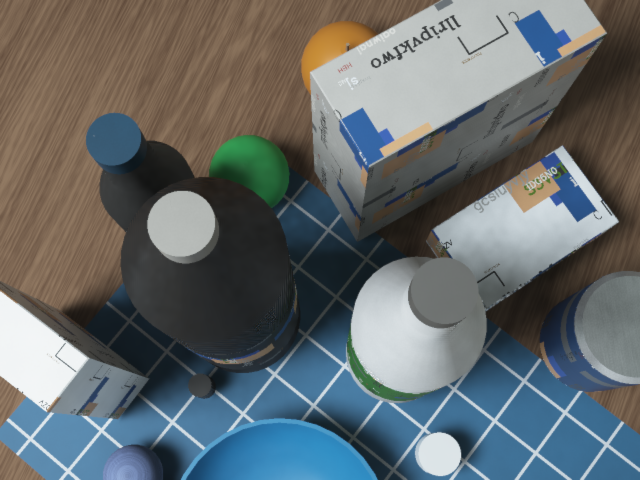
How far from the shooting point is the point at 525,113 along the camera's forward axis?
24.63 inches

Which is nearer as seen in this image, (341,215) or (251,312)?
(251,312)

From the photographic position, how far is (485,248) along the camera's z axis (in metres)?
0.68

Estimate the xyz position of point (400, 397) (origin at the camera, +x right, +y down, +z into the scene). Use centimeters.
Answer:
(5.3, 10.3, 60.9)

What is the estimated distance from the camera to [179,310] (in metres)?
0.46

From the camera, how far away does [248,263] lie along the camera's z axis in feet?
1.49

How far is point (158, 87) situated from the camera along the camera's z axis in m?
0.76

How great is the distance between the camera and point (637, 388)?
0.70m

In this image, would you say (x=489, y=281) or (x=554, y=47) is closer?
(x=554, y=47)

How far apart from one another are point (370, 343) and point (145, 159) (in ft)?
0.53

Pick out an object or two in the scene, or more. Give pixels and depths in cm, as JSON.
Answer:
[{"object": "bottle", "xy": [415, 328], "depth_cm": 45.2}, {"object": "ball", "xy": [253, 166], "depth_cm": 67.7}]

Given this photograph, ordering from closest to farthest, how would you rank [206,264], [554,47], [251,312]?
[206,264] → [251,312] → [554,47]

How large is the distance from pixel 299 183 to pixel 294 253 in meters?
0.06

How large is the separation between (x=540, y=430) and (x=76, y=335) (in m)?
0.34

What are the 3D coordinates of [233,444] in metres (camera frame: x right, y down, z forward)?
(-0.062, 0.146, 0.664)

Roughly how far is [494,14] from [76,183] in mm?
364

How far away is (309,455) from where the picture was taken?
677mm

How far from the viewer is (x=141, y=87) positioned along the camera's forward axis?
0.76 meters
